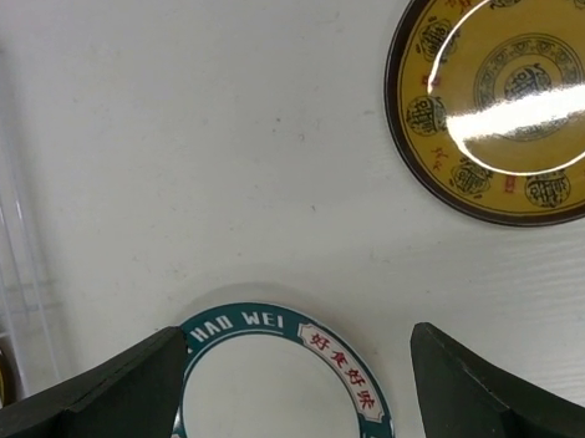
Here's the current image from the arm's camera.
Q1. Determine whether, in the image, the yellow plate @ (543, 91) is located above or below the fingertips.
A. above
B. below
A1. A

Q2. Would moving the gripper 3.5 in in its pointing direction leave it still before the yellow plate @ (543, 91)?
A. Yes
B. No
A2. A

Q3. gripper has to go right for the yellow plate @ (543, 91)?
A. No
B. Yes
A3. B

